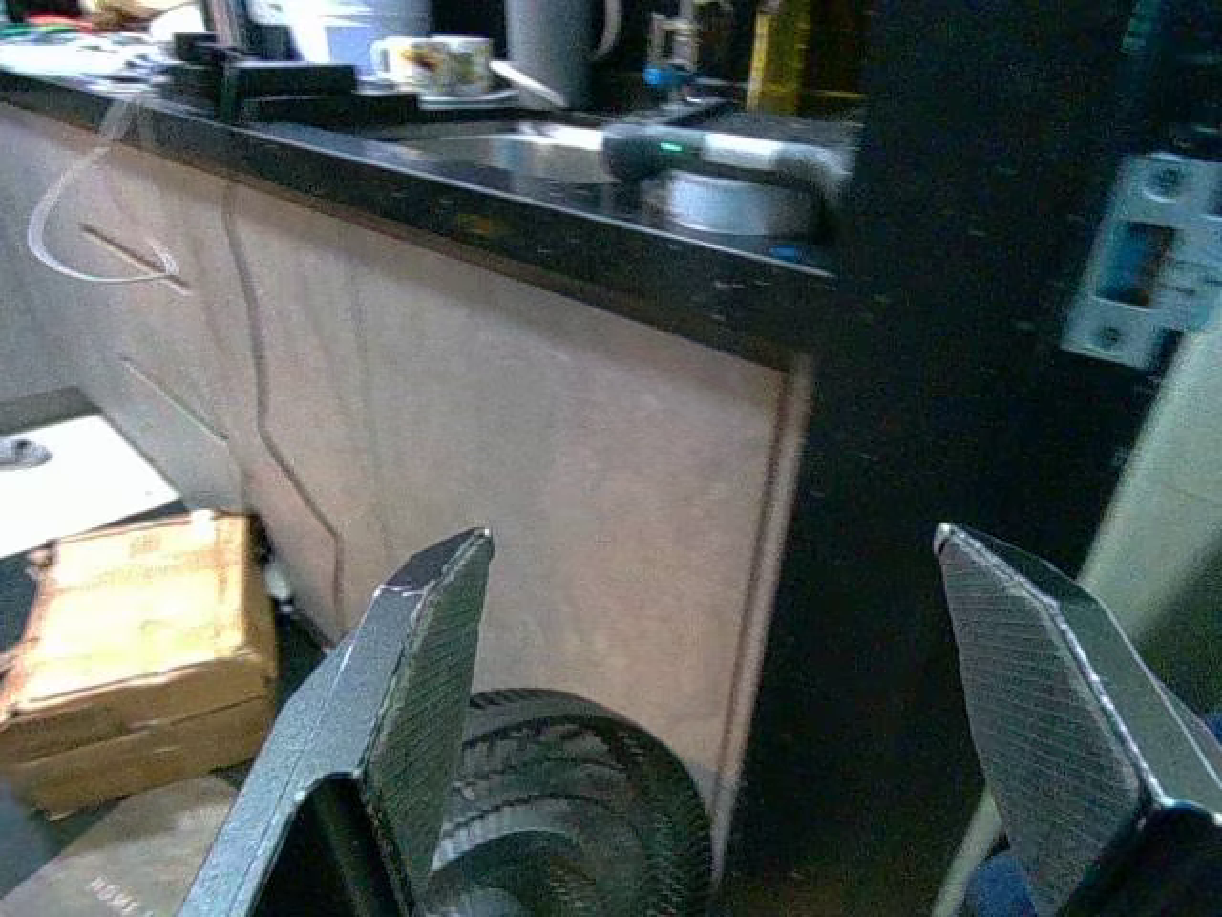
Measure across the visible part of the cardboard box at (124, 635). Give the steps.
Actual size ~ 36.9 cm
Edge pixels: (102, 529), (157, 785)
Size in pixels = sqrt((157 - 102)**2 + (785 - 529)**2) = 262 px
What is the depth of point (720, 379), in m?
0.48
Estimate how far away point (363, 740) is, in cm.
6.8
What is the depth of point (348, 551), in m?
1.02
